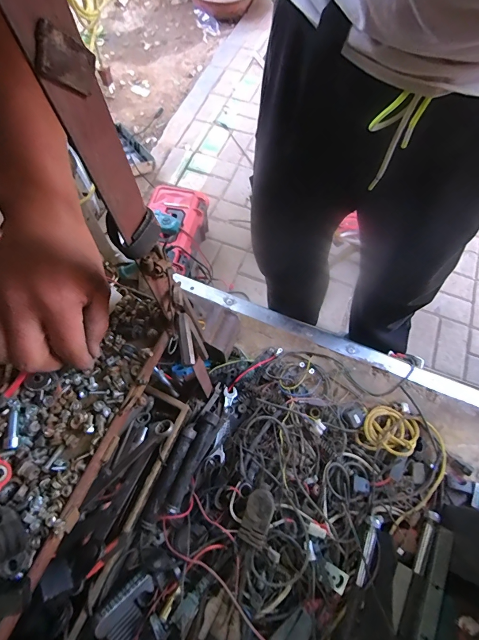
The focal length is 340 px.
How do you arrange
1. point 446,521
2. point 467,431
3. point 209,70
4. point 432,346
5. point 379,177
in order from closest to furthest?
point 379,177
point 446,521
point 467,431
point 432,346
point 209,70

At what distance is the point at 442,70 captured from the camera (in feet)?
1.09

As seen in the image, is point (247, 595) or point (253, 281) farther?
point (253, 281)

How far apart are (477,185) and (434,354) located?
0.71 metres

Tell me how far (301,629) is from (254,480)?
0.22m

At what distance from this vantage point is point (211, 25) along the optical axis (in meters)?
1.70

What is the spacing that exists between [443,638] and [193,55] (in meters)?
2.16

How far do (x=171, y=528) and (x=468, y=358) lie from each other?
3.291ft

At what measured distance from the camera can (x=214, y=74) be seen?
1.57 m

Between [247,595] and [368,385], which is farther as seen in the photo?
[368,385]

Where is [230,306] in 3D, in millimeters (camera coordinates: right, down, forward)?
(-20, -32, 793)

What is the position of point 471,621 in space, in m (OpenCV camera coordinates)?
(0.333, 0.431, 0.482)

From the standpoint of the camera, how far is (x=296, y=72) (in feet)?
1.26

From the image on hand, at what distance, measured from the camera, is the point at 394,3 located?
0.27 metres

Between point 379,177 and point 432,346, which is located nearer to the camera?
point 379,177

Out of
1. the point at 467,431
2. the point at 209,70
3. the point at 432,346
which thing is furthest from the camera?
the point at 209,70

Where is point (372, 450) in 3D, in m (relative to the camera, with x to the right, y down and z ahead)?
(0.257, 0.252, 0.649)

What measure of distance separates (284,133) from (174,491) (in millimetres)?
588

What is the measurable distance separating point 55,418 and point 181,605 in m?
0.43

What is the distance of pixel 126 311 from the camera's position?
316 millimetres

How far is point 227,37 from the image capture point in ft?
5.58

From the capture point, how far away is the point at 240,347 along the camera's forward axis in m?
0.75

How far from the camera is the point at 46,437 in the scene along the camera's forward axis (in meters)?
0.27
